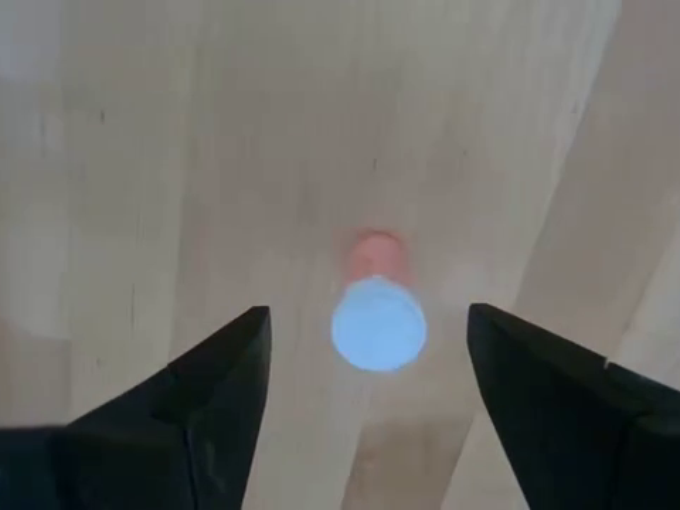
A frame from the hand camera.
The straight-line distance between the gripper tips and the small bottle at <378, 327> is 0.02 m.
